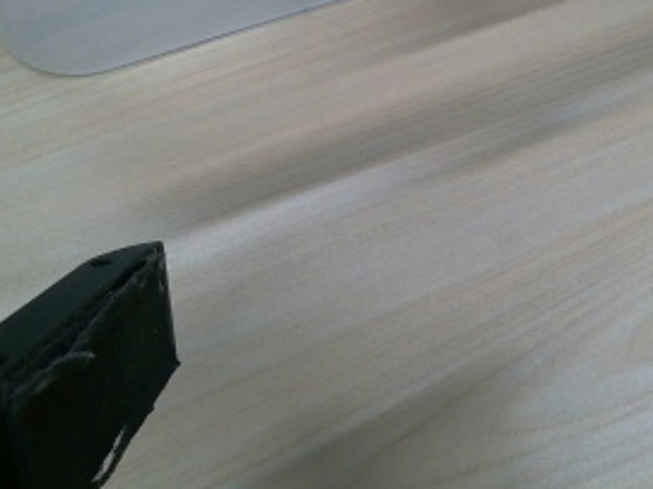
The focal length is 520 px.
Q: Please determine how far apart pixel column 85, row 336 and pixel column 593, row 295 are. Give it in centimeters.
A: 12.6 centimeters
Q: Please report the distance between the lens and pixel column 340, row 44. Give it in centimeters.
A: 16.8 centimeters
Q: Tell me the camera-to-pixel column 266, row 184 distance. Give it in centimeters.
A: 15.4 centimeters
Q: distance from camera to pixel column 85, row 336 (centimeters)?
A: 7.2 centimeters
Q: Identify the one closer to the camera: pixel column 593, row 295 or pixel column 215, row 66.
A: pixel column 593, row 295
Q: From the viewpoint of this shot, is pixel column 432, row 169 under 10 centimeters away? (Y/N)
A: N
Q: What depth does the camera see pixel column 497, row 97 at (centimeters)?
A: 16.0 centimeters
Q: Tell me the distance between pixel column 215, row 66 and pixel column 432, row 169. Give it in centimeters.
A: 7.5 centimeters
